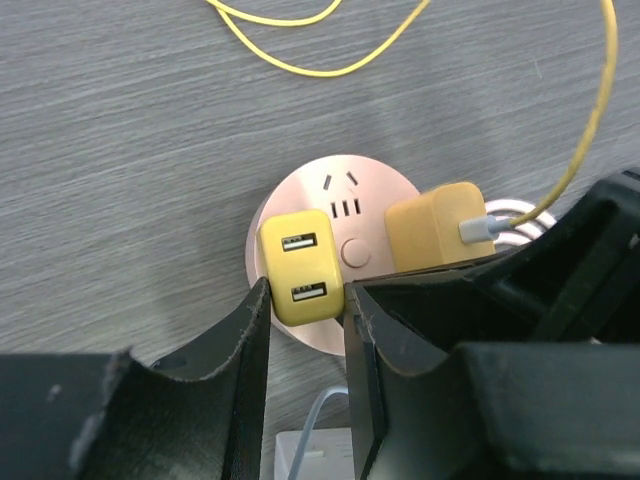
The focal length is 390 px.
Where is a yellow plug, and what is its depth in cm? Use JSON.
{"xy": [296, 242], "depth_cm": 13.8}
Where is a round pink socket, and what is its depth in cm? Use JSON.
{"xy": [354, 187], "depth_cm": 19.5}
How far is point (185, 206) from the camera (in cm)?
20.9
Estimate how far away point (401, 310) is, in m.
0.142
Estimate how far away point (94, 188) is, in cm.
20.0
